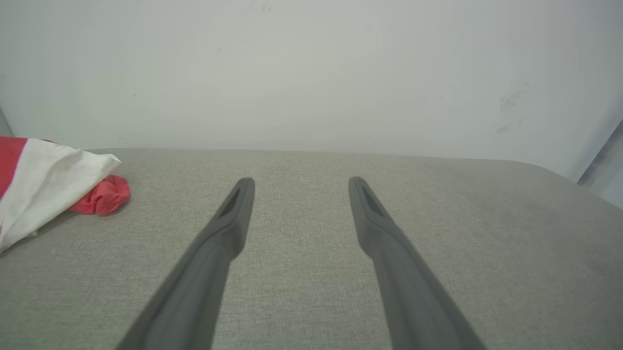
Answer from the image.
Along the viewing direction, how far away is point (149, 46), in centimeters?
50.8
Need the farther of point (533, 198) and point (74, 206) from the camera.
point (533, 198)
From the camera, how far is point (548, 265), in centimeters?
26.0
